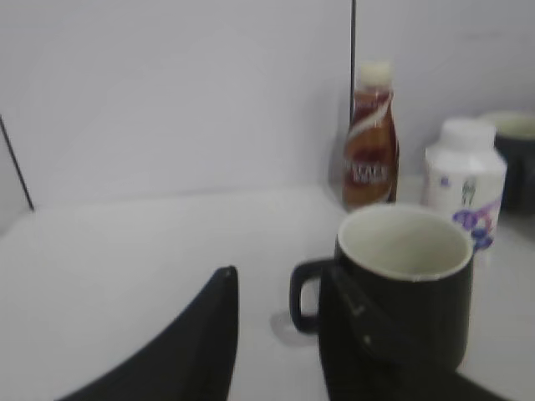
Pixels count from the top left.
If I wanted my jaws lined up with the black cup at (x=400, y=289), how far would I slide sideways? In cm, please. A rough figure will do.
7 centimeters right
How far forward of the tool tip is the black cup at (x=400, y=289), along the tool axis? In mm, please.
93 millimeters
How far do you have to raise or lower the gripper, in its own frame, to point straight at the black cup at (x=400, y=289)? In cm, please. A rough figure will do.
6 centimeters down
